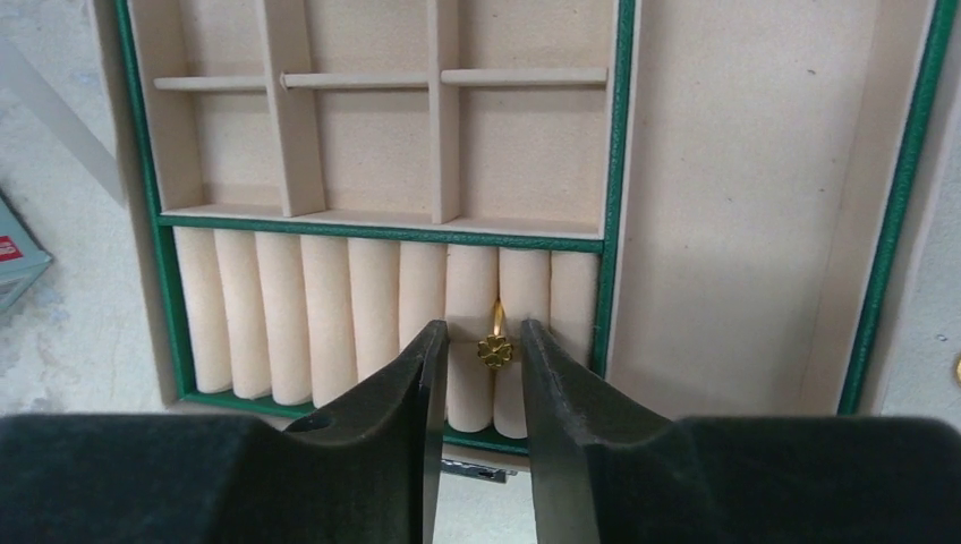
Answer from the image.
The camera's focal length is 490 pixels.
Question: If the camera had to dodge the box near (746, 107), which way should it dodge, left or right?
(1) left (2) right
Answer: 1

Question: Which way, left or right, is the wrong direction to pan the camera to centre the box near (746, 107)?
(1) left (2) right
Answer: 1

